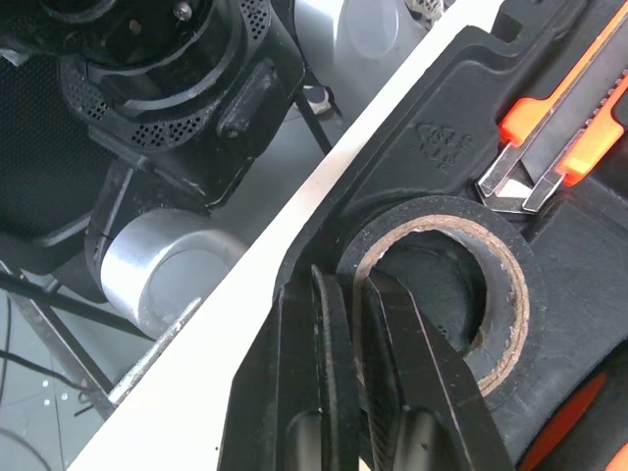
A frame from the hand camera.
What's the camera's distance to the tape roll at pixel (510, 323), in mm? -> The camera is 95 millimeters from the tape roll at pixel (510, 323).
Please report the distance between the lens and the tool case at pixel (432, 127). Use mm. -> About 106 millimeters from the camera.
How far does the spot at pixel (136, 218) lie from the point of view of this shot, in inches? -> 9.7 inches or so.
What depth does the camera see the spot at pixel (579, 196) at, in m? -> Close to 0.103 meters.
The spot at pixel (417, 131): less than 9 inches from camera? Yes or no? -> yes
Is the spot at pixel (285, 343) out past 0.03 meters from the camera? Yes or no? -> yes
